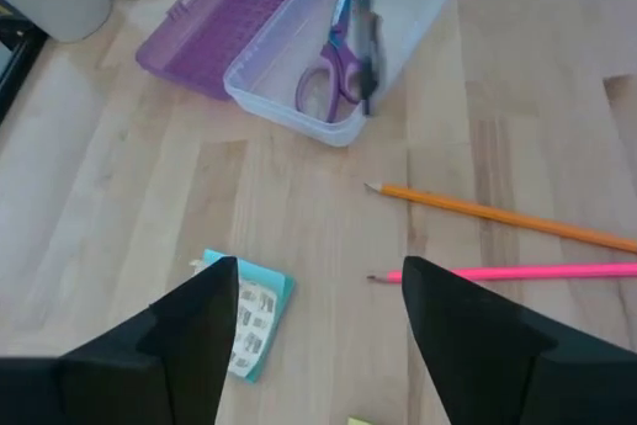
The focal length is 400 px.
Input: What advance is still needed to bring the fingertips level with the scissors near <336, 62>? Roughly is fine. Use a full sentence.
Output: Moving straight along its axis, the tool tip reaches the level of the scissors near <336, 62> after 29cm.
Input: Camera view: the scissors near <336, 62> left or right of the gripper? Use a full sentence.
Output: Relative to my fingers, the scissors near <336, 62> is on my right.
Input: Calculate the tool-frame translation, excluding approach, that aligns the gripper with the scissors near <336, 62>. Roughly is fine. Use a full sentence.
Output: The sideways and vertical offset from the gripper's axis to the scissors near <336, 62> is 4cm to the right and 6cm up.
